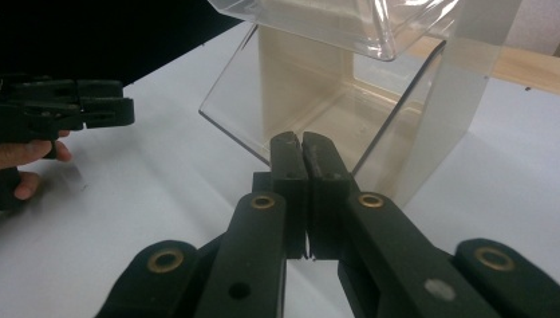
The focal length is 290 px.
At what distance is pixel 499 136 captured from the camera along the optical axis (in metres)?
0.247

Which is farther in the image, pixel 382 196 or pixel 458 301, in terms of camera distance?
pixel 382 196

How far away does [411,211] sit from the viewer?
0.214 metres

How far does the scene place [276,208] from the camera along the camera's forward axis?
0.240ft

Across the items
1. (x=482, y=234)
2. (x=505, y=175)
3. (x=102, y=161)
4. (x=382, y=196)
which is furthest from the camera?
(x=102, y=161)

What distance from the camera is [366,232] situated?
6.4 centimetres

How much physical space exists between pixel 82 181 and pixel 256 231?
29.9 centimetres

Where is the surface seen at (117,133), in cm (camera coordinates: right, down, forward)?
(-19.0, -3.0, 33.8)

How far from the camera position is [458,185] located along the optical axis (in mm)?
222

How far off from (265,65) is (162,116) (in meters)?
0.169

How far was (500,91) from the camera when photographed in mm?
281

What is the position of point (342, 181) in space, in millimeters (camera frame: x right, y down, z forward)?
(18, 6, 82)

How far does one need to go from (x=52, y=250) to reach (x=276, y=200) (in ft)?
0.853

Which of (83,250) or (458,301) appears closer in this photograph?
(458,301)

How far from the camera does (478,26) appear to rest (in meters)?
0.150

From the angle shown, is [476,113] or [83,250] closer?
[83,250]

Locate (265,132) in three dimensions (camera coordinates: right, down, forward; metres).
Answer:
(-0.013, -0.025, 0.277)

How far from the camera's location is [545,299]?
0.048 meters

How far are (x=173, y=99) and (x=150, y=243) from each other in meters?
0.200

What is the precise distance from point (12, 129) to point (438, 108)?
0.935ft

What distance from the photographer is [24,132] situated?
20.9cm

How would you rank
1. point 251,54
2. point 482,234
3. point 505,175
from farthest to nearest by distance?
point 251,54
point 505,175
point 482,234

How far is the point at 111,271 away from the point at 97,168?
129 millimetres
